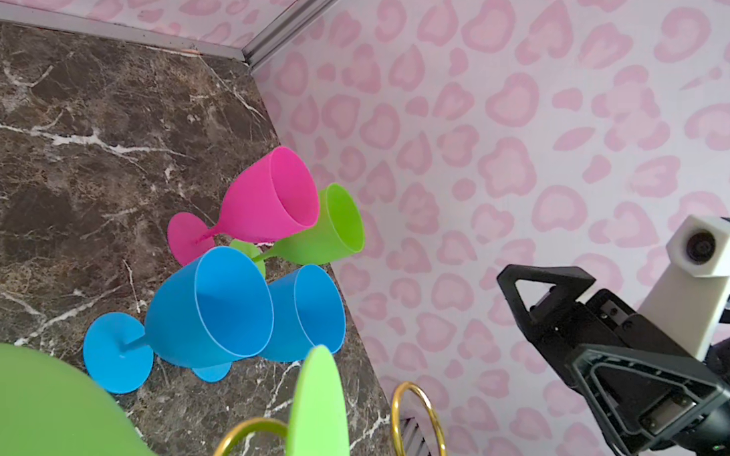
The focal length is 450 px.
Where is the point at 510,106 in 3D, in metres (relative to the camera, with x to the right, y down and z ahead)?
(0.210, -0.167, 0.757)

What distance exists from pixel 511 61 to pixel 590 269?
31.8 centimetres

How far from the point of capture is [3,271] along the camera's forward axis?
32.8cm

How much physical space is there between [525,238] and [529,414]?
0.968 ft

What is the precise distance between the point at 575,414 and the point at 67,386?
2.784 ft

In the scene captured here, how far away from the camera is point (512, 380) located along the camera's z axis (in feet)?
2.720

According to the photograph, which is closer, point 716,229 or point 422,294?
point 716,229

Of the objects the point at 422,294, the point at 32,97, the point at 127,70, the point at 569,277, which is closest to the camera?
the point at 569,277

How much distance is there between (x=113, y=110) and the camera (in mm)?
495

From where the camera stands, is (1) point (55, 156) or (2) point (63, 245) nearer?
(2) point (63, 245)

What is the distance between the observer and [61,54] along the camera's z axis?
0.457m

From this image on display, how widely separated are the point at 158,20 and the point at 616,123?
658 mm

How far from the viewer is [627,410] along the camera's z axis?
30.2 centimetres

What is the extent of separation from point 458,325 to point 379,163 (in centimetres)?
30.9

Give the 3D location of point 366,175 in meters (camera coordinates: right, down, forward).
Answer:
(-0.006, -0.086, 0.850)

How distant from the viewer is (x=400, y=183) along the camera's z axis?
833 mm

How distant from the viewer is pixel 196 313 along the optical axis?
290 mm

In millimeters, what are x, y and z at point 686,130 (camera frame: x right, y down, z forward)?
(411, -114, 698)

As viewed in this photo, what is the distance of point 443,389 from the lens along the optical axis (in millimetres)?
874

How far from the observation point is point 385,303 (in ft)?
2.894

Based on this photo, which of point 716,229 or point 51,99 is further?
point 51,99

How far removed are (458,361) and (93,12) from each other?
770mm

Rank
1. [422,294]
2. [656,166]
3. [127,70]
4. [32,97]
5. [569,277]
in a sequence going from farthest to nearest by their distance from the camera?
[422,294], [656,166], [127,70], [32,97], [569,277]
